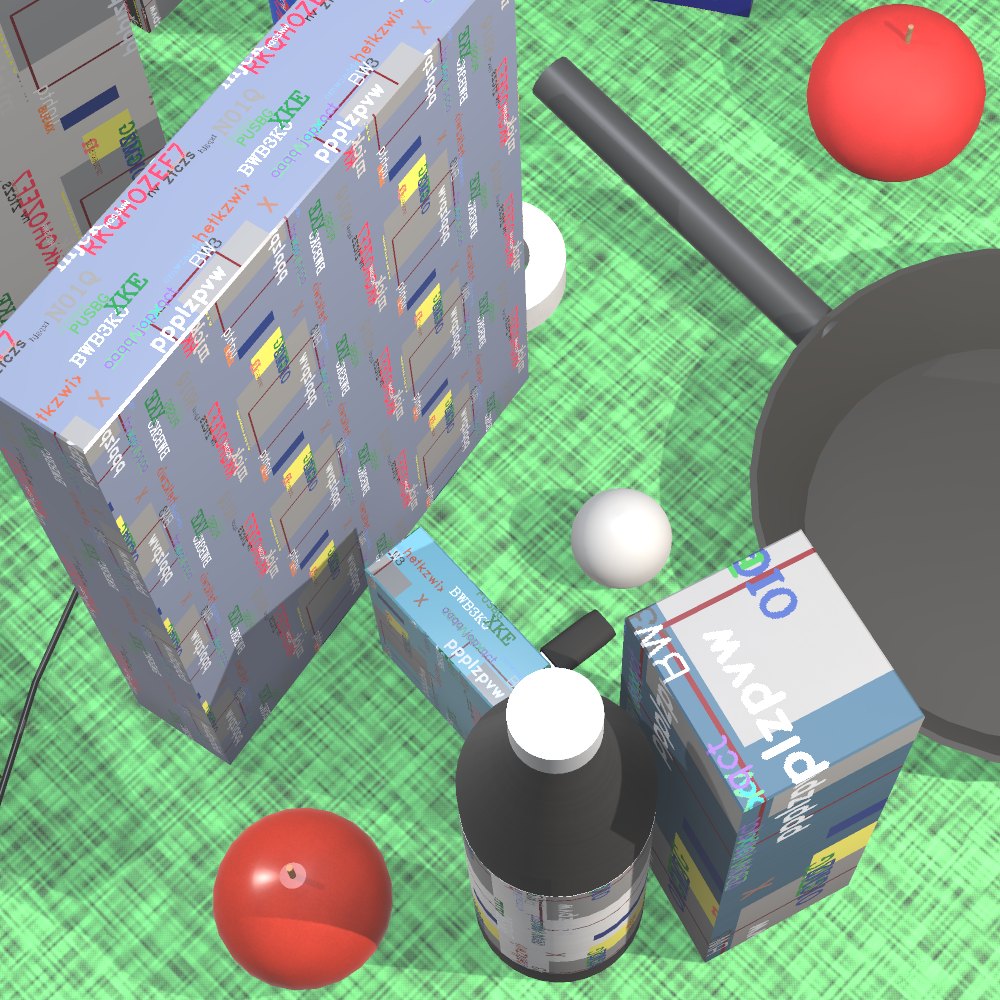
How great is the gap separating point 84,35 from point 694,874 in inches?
15.93

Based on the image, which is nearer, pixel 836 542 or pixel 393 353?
pixel 393 353

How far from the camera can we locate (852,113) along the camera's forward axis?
0.904 meters

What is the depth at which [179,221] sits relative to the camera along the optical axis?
2.035ft

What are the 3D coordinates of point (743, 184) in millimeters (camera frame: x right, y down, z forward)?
(115, -149, 958)

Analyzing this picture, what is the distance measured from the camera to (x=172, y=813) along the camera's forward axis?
32.67 inches

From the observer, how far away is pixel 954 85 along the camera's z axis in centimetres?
89.8

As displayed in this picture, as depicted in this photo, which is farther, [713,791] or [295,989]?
[295,989]

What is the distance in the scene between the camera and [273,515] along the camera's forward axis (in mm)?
736

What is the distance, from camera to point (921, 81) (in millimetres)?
894

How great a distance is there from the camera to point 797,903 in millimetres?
787

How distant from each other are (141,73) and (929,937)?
18.76 inches

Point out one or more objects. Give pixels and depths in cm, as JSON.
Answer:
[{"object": "bottle", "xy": [557, 826], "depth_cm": 64.6}, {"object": "box", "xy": [762, 739], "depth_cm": 63.0}]

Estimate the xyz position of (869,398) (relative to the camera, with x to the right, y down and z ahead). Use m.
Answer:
(0.165, -0.045, 0.900)

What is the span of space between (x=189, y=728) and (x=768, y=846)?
10.42 inches

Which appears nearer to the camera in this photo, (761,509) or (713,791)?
(713,791)

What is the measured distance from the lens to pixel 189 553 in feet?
2.259

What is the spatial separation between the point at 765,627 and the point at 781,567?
2.2 centimetres
